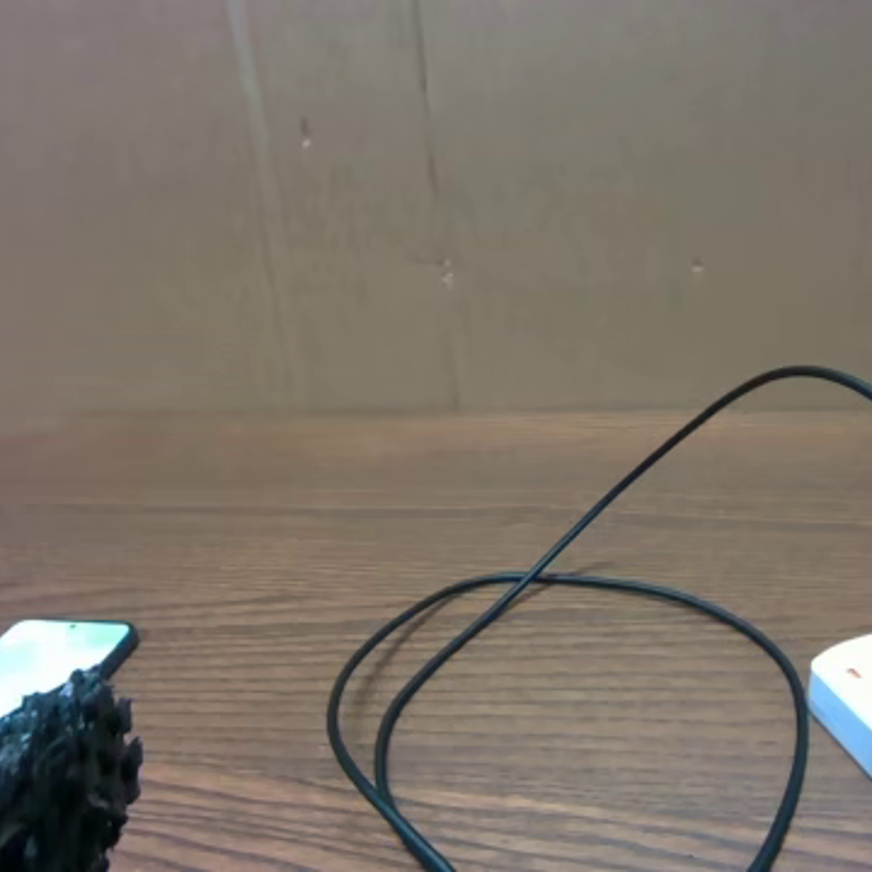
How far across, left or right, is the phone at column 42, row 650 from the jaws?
left 249 mm
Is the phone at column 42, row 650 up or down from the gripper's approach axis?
down
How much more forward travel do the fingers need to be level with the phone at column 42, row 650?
approximately 245 mm
